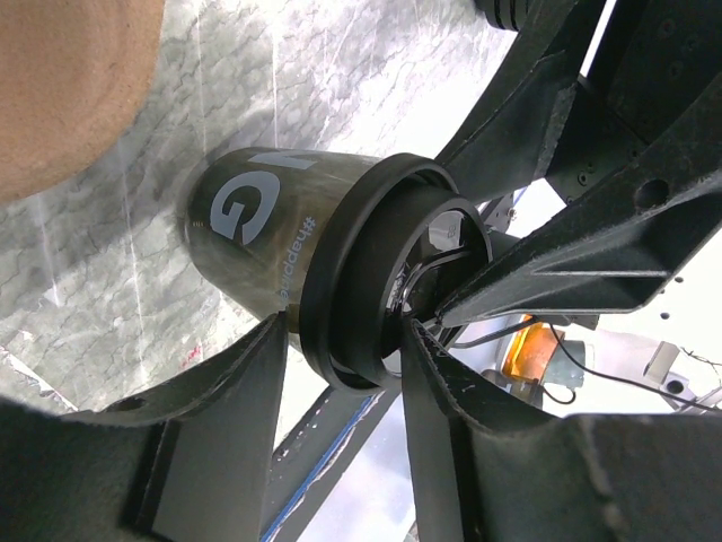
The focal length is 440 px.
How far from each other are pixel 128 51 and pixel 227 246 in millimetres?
85

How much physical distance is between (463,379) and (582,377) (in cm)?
80.6

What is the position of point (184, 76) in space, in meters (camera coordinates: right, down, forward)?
(-0.066, -0.075, 0.166)

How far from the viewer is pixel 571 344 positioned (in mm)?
807

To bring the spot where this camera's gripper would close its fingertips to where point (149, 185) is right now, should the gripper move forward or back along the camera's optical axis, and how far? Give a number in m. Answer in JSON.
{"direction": "forward", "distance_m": 0.021}

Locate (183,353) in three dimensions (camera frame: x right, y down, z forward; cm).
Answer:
(-8.5, 3.9, 21.3)

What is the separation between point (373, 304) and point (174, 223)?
0.10m

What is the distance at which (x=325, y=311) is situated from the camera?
5.12 inches

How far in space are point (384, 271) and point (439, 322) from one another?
4.6cm

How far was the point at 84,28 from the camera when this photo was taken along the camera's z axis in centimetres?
8.1

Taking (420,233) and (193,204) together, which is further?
(193,204)

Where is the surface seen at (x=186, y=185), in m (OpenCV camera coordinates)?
(-0.072, -0.037, 0.183)

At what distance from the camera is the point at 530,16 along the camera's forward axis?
5.85 inches

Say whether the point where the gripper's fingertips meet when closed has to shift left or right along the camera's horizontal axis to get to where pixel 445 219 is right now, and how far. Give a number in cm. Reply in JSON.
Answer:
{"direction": "right", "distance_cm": 3.5}

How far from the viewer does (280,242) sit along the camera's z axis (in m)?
0.14

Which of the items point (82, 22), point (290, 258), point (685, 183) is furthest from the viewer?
point (290, 258)

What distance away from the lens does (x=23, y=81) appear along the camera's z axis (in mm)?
80

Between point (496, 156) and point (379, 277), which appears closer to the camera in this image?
point (379, 277)

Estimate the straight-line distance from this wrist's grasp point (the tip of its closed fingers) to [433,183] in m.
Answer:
0.06

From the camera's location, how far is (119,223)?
165 mm

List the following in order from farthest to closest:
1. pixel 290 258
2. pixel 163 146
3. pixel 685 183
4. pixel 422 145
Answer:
pixel 422 145 → pixel 163 146 → pixel 290 258 → pixel 685 183

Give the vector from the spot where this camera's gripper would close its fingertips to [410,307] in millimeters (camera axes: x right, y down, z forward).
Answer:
(23, -6, 1)

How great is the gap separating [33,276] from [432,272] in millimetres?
136

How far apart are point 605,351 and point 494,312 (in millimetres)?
747

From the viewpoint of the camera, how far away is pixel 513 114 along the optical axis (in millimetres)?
157

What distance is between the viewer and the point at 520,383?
751 mm
